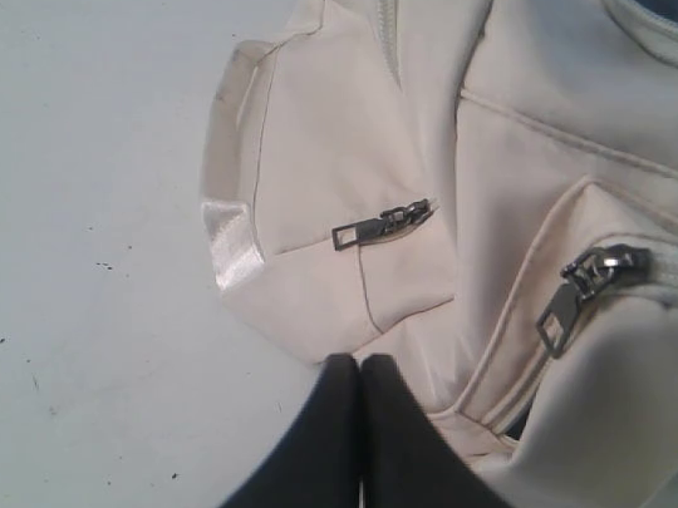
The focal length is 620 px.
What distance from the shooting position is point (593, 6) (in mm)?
176

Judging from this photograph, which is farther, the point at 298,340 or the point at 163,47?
the point at 163,47

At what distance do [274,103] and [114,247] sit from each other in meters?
0.117

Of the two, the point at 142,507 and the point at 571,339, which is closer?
the point at 571,339

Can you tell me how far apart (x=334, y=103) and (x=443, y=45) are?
15.5 cm

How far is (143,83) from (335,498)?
1.386 ft

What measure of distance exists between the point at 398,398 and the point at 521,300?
0.303 ft

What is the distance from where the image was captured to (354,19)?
1.133 ft

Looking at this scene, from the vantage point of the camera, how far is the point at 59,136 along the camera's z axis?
39.3 centimetres

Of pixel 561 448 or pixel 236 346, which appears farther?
pixel 236 346

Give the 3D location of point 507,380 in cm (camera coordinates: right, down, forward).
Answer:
(5.2, 3.9, 19.0)

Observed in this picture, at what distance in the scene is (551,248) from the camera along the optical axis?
6.57 inches

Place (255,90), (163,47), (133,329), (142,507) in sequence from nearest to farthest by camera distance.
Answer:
1. (142,507)
2. (133,329)
3. (255,90)
4. (163,47)

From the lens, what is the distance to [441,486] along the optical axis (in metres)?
0.074

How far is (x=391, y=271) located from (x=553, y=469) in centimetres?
9.1

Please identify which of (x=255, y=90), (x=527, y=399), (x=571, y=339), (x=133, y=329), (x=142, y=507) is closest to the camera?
(x=571, y=339)

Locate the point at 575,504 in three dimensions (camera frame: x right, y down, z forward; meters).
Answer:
(0.070, 0.074, 0.186)

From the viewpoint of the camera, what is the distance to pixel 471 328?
0.189 m

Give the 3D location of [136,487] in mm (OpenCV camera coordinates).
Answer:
(-77, 89, 244)

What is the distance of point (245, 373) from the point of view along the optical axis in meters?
0.283

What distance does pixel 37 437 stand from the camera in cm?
25.4

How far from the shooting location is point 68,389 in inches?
10.61

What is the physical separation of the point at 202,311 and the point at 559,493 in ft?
0.601
